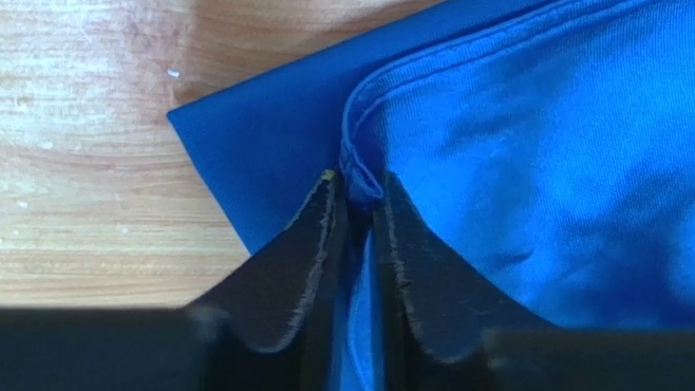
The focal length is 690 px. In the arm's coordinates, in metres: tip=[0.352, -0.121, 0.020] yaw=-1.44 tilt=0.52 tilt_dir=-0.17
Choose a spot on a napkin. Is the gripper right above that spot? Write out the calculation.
Napkin: at (661, 80)
Going straight down, the gripper lands at: (360, 189)
Offset right in the picture ≈ 0.071 m
Offset up in the picture ≈ 0.020 m
Picture right, in the arm's axes = (cos(yaw), sin(yaw)) = (cos(-1.44), sin(-1.44)) = (0.130, -0.991)
Picture up, in the arm's axes = (-sin(yaw), cos(yaw)) = (0.991, 0.130)
Move = offset right × picture right + offset up × picture up = 0.071 × (0.130, -0.991) + 0.020 × (0.991, 0.130) = (0.029, -0.068) m
Goal = tip + move = (0.352, -0.121) + (0.029, -0.068) = (0.381, -0.189) m
Distance to move = √(0.029² + (-0.068)²) = 0.074 m
Lined up (within 0.02 m)? 0.074 ≥ 0.02, so no
